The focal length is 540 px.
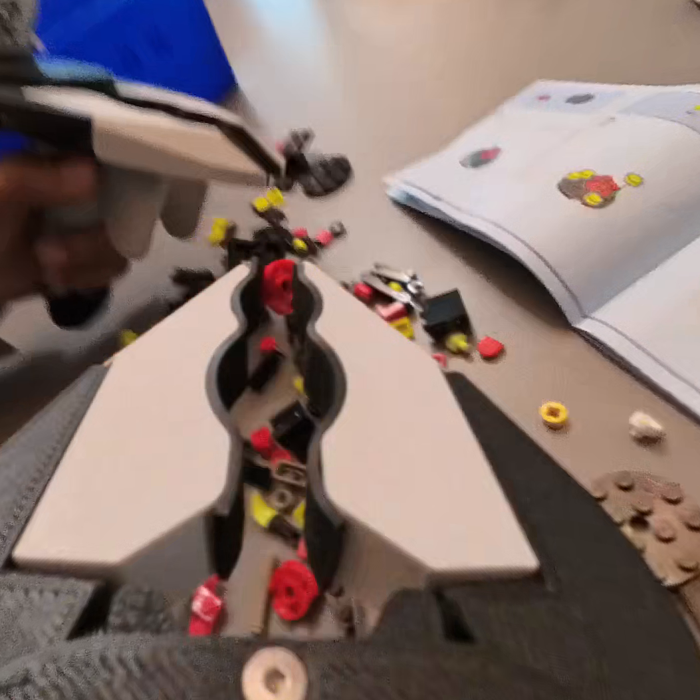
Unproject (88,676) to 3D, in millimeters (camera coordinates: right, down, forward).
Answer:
(-25, 30, 50)

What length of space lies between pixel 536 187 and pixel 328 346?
15.9 centimetres

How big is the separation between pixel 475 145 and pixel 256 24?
12.95 inches

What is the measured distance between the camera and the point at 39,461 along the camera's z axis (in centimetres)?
7.2

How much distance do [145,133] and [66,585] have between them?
0.161m

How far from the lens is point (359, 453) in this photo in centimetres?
8.1

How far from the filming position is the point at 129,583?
62 mm

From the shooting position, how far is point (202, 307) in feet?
0.352

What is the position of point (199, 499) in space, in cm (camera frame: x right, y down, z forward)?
(-2.1, 1.9, 7.1)

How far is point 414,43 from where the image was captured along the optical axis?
36.0 centimetres

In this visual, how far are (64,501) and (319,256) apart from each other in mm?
222

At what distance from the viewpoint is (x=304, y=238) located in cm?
27.7

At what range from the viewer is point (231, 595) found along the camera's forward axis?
196 mm

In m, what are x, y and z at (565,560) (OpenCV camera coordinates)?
(0.025, 0.025, 0.071)

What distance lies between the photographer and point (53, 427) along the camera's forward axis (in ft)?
0.254

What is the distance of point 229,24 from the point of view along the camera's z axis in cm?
50.5
